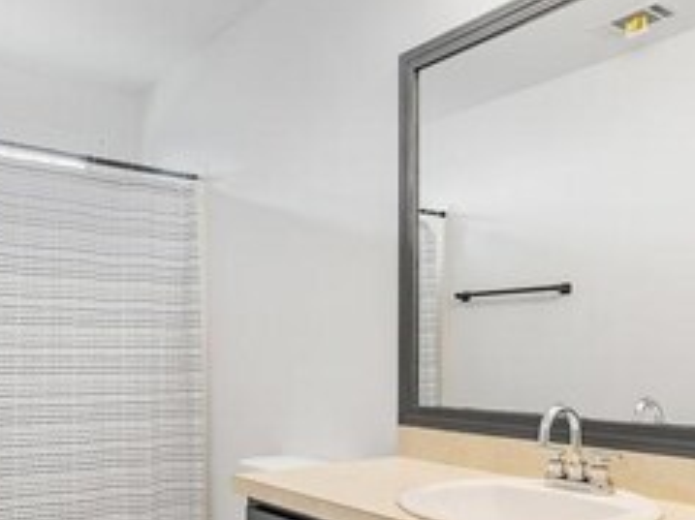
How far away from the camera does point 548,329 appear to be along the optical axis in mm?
1976

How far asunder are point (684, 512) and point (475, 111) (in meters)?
1.15

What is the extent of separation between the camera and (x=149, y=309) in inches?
127

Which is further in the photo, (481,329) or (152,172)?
(152,172)

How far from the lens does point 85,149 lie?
388cm

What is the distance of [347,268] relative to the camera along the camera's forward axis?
2579 mm

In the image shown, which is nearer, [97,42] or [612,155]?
[612,155]

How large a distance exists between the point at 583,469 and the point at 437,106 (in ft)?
3.54

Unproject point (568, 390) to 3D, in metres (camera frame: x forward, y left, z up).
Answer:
(1.89, -0.51, -0.31)

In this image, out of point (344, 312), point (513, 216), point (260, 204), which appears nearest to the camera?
point (513, 216)

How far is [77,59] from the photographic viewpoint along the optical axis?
3.62 meters

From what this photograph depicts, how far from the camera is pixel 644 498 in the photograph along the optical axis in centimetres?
165

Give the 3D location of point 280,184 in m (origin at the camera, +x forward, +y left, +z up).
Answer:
(2.95, 0.24, 0.25)

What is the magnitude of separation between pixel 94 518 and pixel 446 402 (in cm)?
158

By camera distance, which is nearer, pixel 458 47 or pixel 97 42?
pixel 458 47

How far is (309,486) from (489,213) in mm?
857

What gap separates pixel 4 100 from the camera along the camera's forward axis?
12.1 ft

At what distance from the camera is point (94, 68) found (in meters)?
3.72

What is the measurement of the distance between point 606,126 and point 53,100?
8.97 ft

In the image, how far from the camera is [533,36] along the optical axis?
82.3 inches

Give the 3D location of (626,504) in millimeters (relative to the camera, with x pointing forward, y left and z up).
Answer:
(1563, -545, -483)

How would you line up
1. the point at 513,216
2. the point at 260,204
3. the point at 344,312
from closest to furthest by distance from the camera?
1. the point at 513,216
2. the point at 344,312
3. the point at 260,204

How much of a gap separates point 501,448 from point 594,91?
878mm
